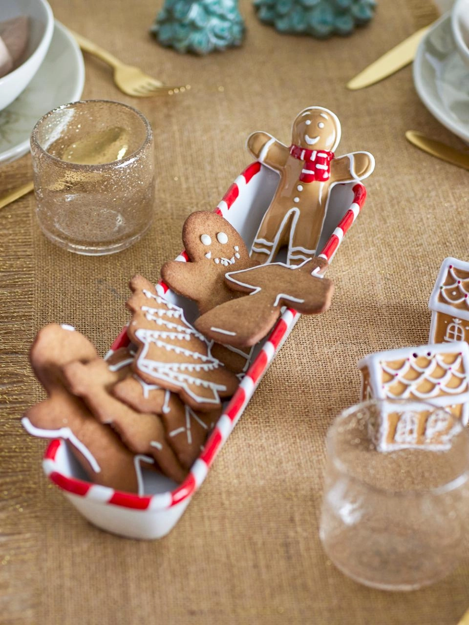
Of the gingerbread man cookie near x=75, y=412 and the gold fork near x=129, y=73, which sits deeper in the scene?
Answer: The gold fork.
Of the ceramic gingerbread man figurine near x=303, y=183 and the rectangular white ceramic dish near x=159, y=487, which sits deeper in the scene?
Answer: The ceramic gingerbread man figurine.
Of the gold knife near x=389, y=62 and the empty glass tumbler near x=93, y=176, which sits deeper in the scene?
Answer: The gold knife.
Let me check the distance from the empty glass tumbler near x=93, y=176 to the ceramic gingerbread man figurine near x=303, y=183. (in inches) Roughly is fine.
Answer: About 5 in.
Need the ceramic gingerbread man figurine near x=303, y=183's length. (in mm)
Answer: About 104 mm.
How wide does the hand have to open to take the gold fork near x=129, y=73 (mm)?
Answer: About 20 mm.
